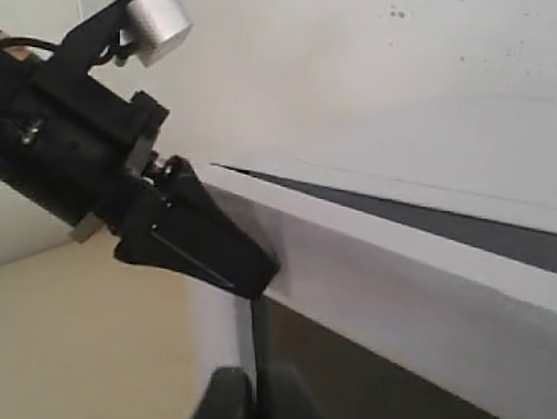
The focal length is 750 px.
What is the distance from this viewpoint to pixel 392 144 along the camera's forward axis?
1.604 feet

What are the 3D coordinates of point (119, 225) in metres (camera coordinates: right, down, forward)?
(-0.081, 0.008, 0.379)

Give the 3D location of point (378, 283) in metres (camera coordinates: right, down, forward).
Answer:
(0.045, 0.033, 0.334)

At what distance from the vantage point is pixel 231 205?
0.414 metres

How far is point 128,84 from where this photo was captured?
1.129 m

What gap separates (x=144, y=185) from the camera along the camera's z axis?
0.374 meters

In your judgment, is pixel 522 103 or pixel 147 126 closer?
pixel 147 126

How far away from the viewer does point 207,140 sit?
3.314ft

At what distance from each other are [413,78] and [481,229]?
0.417m

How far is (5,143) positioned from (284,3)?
517mm

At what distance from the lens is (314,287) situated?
0.380 m

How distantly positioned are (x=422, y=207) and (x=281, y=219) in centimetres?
7.0

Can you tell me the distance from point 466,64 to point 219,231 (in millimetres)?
378

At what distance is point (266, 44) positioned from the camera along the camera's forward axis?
0.870 m

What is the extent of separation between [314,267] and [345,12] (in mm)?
458

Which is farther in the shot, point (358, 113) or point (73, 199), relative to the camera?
point (358, 113)

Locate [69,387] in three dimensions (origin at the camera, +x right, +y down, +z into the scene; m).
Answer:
(-0.208, 0.177, 0.738)

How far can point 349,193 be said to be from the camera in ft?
1.292

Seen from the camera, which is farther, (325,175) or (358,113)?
(358,113)

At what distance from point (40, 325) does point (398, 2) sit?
547 mm

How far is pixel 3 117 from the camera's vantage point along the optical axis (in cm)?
36.8

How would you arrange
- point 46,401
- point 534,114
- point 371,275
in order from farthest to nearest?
1. point 46,401
2. point 534,114
3. point 371,275

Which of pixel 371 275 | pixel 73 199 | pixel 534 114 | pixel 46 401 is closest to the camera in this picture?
pixel 371 275
